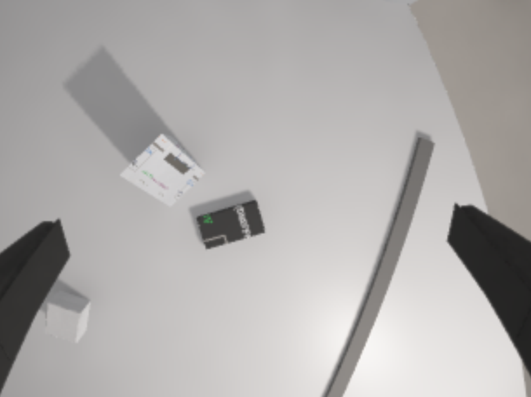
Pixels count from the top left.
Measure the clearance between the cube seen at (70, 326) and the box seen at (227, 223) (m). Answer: 0.13
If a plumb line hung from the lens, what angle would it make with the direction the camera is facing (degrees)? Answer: 10
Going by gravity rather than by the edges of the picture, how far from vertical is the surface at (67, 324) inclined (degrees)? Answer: 90
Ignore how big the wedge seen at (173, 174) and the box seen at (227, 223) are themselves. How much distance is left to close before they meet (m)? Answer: 0.02
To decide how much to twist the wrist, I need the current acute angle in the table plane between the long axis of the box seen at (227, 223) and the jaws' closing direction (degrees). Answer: 14
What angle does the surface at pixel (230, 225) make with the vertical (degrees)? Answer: 90
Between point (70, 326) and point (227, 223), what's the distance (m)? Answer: 0.17
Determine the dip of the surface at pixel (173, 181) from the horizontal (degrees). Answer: 55
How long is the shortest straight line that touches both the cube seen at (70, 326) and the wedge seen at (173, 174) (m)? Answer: 0.12
